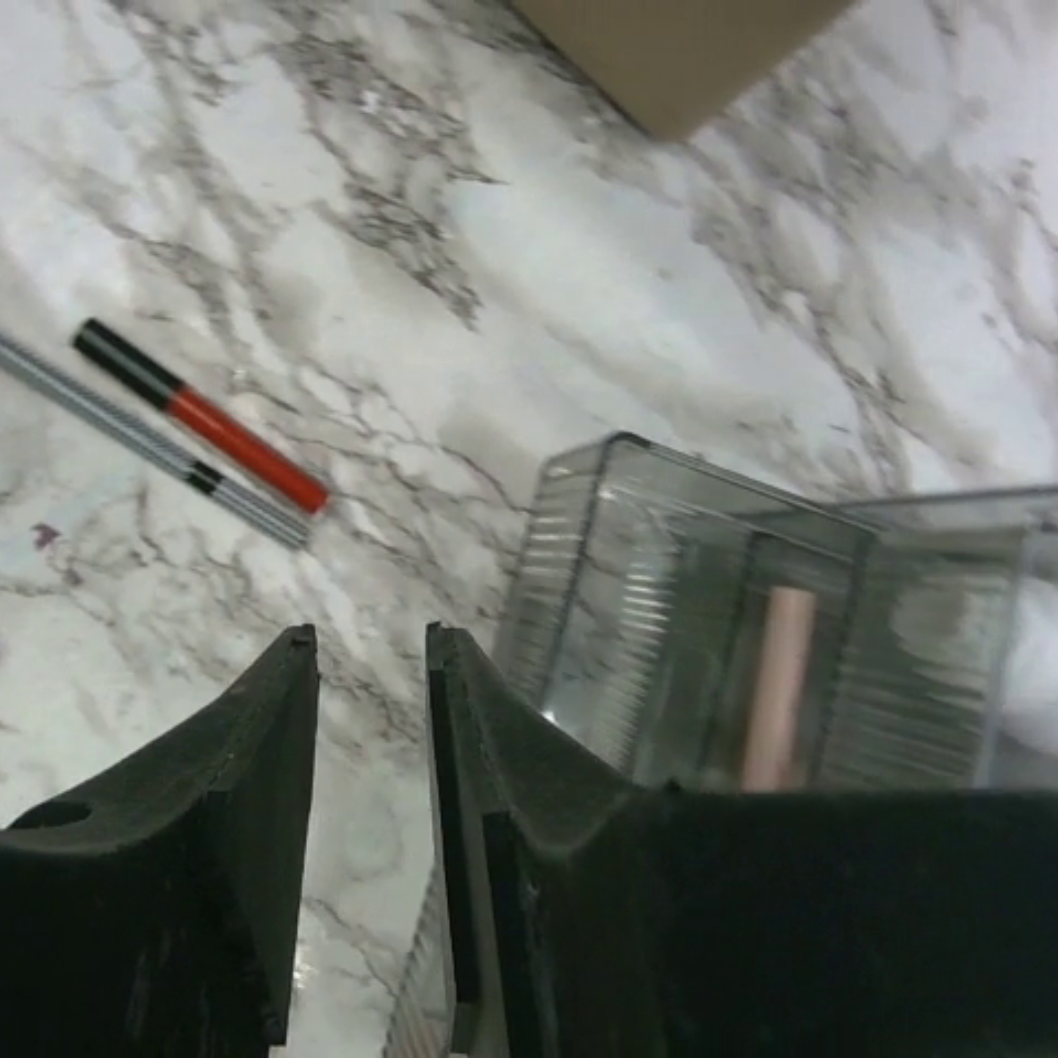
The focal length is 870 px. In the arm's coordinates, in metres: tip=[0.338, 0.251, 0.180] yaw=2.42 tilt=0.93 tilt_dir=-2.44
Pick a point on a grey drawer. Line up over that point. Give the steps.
Grey drawer: at (682, 585)
Where the gripper would land: (307, 612)
Error right in the image ~ 0.146 m
Error up in the image ~ 0.007 m
Image right, in the arm's axes = (cos(yaw), sin(yaw)) = (cos(2.42), sin(2.42)) = (-0.751, 0.661)
Image up, in the arm's axes = (-sin(yaw), cos(yaw)) = (-0.661, -0.751)
Move = error right * image right + error up * image up = 0.146 * (-0.751, 0.661) + 0.007 * (-0.661, -0.751) = (-0.114, 0.091) m
Target = tip + move = (0.338, 0.251) + (-0.114, 0.091) = (0.224, 0.342) m
Length of the move = sqrt((-0.114)**2 + 0.091**2) = 0.146 m
Lined up before the move (within 0.02 m)? 0.146 >= 0.02, so no
